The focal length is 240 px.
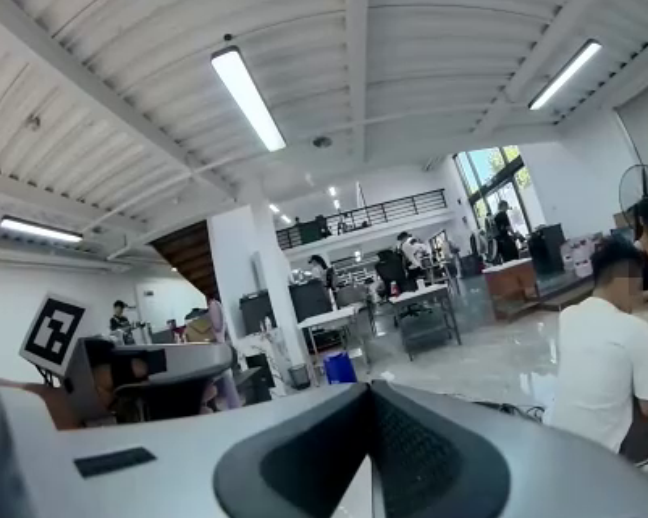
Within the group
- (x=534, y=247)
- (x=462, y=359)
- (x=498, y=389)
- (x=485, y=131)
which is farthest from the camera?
(x=534, y=247)

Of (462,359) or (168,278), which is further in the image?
(168,278)

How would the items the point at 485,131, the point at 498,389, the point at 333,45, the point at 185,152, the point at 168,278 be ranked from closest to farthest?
the point at 498,389
the point at 333,45
the point at 185,152
the point at 485,131
the point at 168,278

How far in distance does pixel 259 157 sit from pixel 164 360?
317.4 centimetres

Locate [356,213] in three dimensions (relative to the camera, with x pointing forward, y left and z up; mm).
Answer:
(4129, -540, 779)

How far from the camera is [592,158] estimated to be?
7.168 ft

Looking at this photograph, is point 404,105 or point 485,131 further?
point 485,131

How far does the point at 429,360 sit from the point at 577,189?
12.212ft

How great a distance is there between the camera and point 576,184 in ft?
8.469

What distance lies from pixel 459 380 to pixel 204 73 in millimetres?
3296

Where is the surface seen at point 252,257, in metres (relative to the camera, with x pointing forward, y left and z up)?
(4.666, 1.344, 0.032)

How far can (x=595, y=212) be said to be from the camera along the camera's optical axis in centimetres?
235.1

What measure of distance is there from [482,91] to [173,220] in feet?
14.706

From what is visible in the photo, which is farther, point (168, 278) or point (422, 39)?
point (168, 278)

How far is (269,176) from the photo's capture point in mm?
3461

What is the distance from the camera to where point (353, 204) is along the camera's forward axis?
4.160 metres

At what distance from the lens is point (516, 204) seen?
3.534 m

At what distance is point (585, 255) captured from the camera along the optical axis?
2.422 metres

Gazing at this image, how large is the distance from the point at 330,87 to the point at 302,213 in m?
2.450

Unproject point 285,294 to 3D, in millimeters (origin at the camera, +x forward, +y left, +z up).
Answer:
(3292, 523, -471)

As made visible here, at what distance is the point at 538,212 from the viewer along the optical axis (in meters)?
3.210

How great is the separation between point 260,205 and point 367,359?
98.38 inches

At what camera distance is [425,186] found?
3.985m
